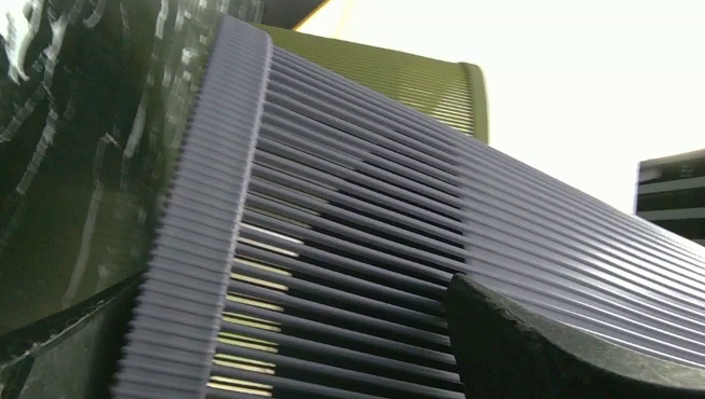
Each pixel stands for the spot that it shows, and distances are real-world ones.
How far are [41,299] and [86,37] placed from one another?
9.0 centimetres

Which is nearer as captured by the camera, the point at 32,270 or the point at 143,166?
the point at 32,270

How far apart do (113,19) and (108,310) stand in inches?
4.58

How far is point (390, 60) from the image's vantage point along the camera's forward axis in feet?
1.824

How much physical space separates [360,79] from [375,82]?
17mm

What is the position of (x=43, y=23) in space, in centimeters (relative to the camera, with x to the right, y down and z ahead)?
(-8.3, -4.7, 11.9)

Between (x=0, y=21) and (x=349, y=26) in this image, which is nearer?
(x=0, y=21)

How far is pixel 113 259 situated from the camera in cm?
22.5

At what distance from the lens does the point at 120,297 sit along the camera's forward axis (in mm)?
112

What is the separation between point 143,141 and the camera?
0.236 meters

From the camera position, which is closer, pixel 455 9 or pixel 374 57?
pixel 374 57

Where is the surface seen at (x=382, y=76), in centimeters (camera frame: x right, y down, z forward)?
(3.3, -13.9, 54.1)

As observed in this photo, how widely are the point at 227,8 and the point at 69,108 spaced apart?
30.5cm

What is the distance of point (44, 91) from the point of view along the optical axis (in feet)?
0.414

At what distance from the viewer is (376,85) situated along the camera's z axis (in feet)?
1.744

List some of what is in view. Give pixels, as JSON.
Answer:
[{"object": "ribbed wall", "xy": [379, 242]}]

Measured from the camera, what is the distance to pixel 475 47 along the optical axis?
35.89 inches

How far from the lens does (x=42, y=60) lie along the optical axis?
0.122 m
